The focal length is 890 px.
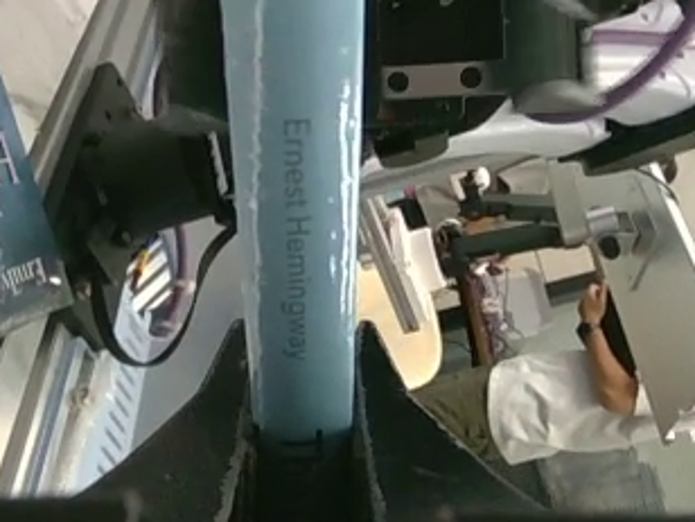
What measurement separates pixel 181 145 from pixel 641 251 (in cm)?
71.2

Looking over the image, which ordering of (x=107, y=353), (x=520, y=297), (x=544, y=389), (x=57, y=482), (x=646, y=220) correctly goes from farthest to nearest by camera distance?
(x=520, y=297) > (x=544, y=389) > (x=646, y=220) > (x=107, y=353) > (x=57, y=482)

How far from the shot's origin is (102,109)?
522mm

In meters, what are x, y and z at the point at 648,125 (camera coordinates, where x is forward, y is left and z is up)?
(0.530, -0.180, 0.081)

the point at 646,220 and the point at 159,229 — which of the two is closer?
the point at 159,229

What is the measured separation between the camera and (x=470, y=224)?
1.54 meters

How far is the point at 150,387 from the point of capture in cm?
51.1

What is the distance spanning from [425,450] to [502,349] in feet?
12.86

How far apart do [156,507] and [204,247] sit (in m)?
0.56

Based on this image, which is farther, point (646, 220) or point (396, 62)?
point (646, 220)

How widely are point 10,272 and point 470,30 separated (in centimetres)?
22.3

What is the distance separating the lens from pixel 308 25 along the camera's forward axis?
77mm

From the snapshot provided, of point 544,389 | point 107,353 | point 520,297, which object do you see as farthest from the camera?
point 520,297

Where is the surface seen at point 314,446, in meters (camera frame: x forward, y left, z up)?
(0.099, 0.004, -0.020)

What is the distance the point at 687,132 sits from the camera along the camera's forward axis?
521 millimetres

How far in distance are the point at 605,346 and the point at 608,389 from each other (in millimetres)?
154

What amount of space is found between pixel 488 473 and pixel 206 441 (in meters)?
0.03

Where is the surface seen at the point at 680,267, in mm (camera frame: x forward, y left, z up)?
(961, -357, -7)

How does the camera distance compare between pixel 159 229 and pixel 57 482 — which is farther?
pixel 159 229

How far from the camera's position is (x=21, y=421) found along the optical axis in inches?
14.94

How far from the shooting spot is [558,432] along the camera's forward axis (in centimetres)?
272.4

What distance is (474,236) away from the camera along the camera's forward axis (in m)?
1.53

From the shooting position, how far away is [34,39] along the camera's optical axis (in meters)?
0.48
